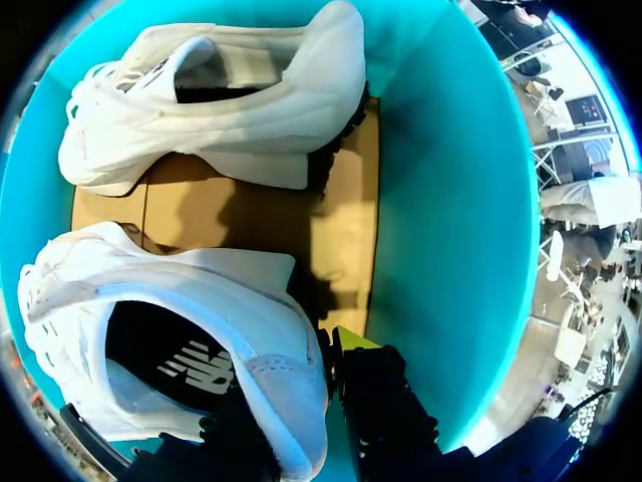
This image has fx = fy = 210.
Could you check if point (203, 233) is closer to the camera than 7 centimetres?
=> no
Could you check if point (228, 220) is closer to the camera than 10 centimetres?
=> no
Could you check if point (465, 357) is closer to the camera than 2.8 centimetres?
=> no
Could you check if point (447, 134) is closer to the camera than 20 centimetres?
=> yes
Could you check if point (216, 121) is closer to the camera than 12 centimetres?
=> yes
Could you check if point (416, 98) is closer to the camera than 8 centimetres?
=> no
